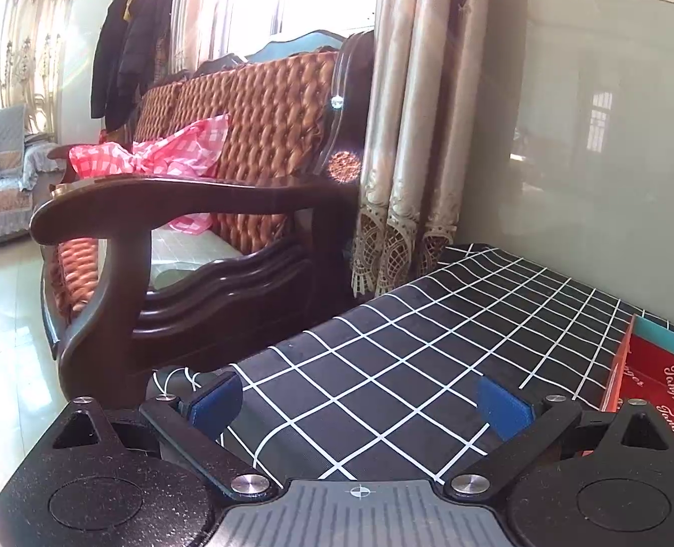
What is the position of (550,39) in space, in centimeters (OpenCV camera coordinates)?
(35.4, -40.4, 46.8)

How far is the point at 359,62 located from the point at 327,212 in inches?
11.88

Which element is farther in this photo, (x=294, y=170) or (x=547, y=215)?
(x=294, y=170)

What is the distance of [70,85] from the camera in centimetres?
175.2

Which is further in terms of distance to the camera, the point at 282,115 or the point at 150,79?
the point at 150,79

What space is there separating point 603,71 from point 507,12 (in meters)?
0.21

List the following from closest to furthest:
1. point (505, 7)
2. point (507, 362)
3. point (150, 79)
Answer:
1. point (507, 362)
2. point (505, 7)
3. point (150, 79)

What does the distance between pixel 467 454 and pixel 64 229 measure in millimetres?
486

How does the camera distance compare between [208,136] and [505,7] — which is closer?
[505,7]

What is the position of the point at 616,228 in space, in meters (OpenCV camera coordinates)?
(0.436, -0.075, 0.466)

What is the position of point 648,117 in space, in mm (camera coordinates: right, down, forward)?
(469, -246, 385)

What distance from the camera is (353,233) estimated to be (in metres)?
0.73

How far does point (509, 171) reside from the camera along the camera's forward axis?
0.59 m

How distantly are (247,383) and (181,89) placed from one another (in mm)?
1409

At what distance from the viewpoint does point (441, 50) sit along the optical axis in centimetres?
50.0

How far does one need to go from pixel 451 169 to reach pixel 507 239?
16.3cm

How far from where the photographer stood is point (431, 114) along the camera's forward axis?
0.54 meters

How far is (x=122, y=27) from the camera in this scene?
144.1cm

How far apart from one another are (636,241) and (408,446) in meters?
0.50

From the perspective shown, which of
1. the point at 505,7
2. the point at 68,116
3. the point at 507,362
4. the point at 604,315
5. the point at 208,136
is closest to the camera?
the point at 507,362

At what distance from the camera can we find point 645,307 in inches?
17.39

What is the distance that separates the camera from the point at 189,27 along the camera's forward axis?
1.35m

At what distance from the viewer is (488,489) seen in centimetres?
5.6
